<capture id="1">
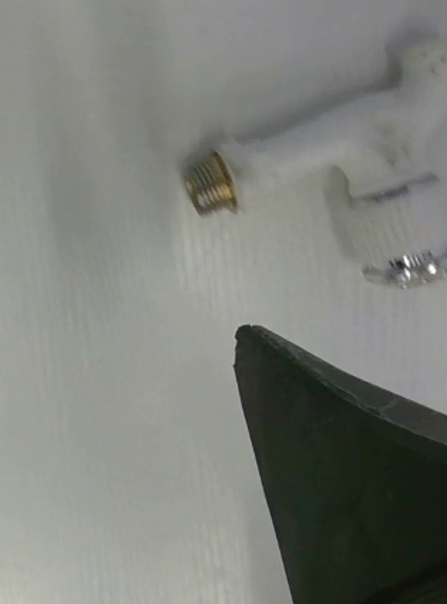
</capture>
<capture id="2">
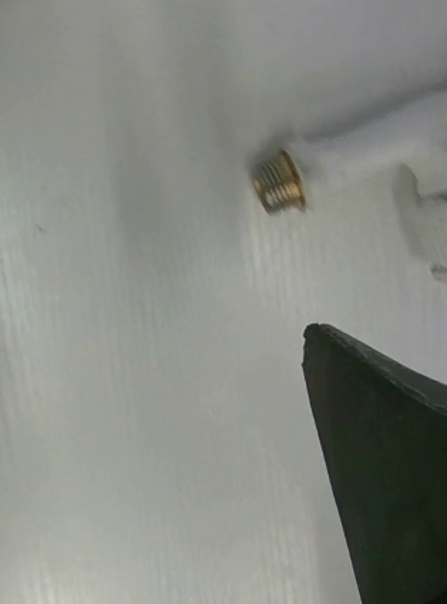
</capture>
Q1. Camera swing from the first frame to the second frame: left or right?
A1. left

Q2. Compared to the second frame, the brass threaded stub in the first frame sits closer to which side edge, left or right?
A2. left

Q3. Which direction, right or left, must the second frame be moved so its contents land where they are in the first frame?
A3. left

